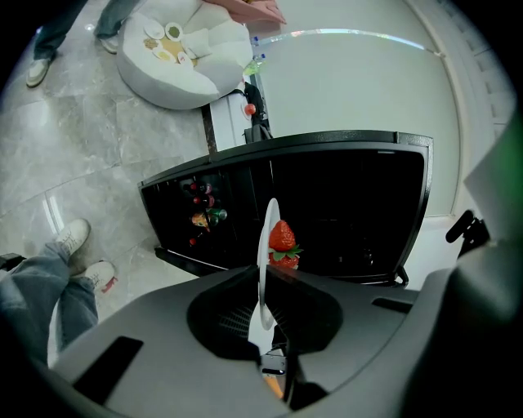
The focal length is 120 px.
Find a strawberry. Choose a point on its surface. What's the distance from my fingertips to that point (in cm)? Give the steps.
Where the fingertips would meet: pixel (269, 263), depth ≈ 11.0 cm
Strawberry: pixel (282, 240), depth ≈ 13.3 cm
Forward = object depth − fingertip depth = 13.3 − 11.0 = 2.3 cm
Right of the fingertips ≈ 1.5 cm
Down from the fingertips ≈ -1.6 cm
Total distance = √(forward² + right² + down²) = √(2.3² + 1.5² + (-1.6)²) = 3.2 cm
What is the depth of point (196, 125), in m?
0.779
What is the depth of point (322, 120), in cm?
74.7
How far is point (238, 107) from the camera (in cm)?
71.1
